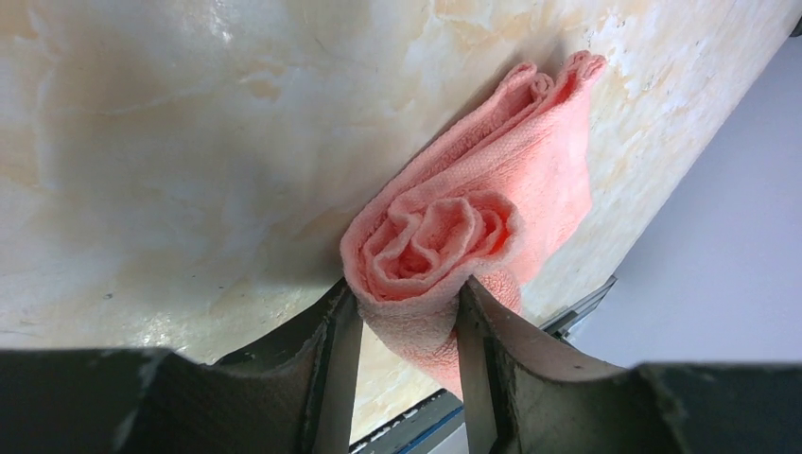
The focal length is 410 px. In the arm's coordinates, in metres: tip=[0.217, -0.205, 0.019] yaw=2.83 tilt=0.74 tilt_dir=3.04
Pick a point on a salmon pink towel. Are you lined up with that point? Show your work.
Salmon pink towel: pixel (455, 228)
Where the gripper would land if lowered vertically: (383, 259)
Offset right in the picture ≈ 0.010 m
Offset up in the picture ≈ 0.028 m
Picture right, in the arm's axes = (cos(yaw), sin(yaw)) = (cos(2.83), sin(2.83)) = (-0.952, 0.307)
Picture up, in the arm's axes = (-sin(yaw), cos(yaw)) = (-0.307, -0.952)
Move = offset right × picture right + offset up × picture up = 0.010 × (-0.952, 0.307) + 0.028 × (-0.307, -0.952) = (-0.018, -0.024) m
Target = tip + move = (0.217, -0.205) + (-0.018, -0.024) = (0.199, -0.229) m
Length of the move = √((-0.018)² + (-0.024)²) = 0.030 m
Lined up (within 0.02 m)? 0.030 ≥ 0.02, so no
